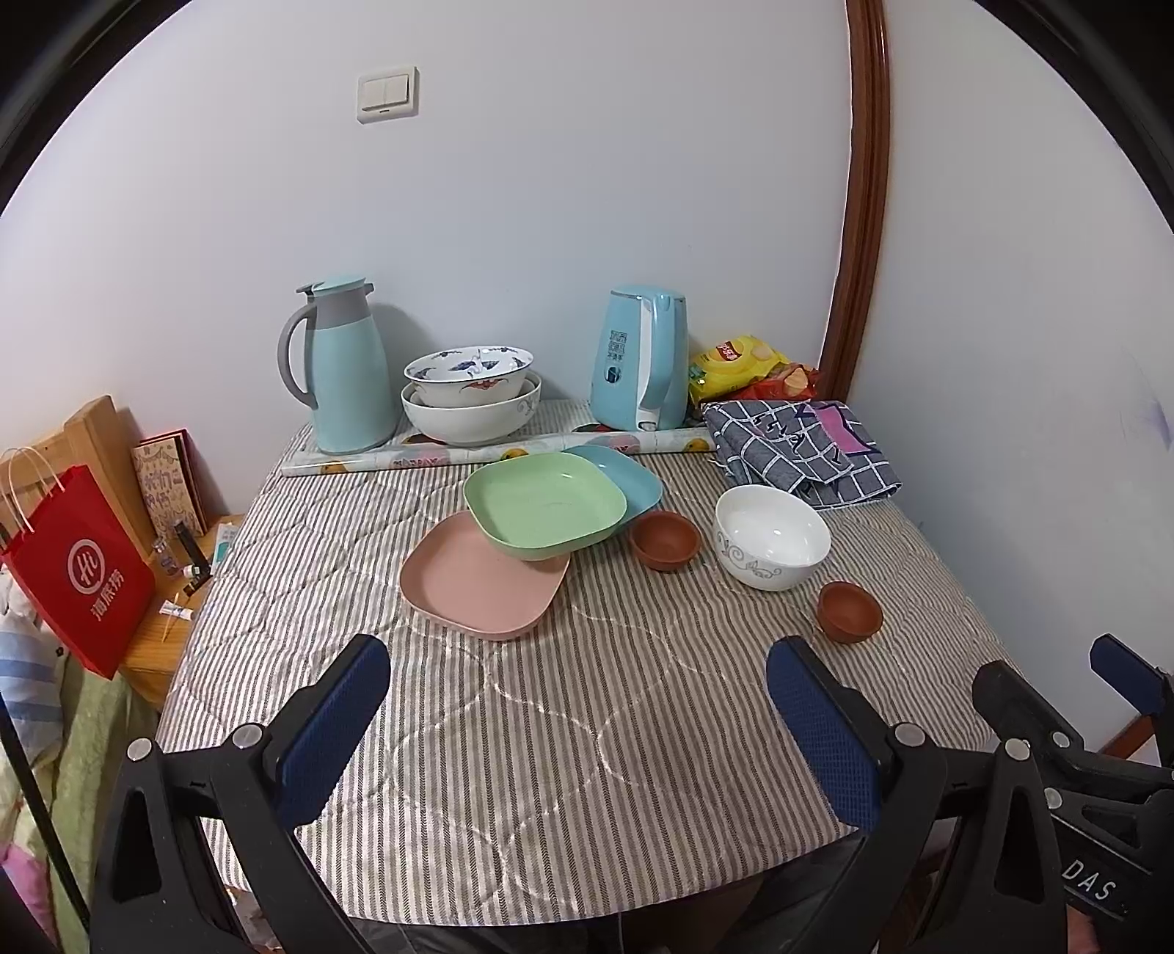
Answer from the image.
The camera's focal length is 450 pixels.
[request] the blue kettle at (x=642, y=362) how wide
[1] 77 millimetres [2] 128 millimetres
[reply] [2]
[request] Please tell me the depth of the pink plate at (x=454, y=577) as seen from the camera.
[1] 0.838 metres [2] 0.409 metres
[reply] [2]
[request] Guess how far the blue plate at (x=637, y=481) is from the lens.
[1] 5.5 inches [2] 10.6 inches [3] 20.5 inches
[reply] [3]
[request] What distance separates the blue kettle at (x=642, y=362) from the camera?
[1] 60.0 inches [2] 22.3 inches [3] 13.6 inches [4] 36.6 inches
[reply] [2]
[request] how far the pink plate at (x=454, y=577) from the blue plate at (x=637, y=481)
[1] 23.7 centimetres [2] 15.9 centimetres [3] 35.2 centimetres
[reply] [1]
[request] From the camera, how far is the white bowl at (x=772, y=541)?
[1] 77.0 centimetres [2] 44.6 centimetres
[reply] [2]
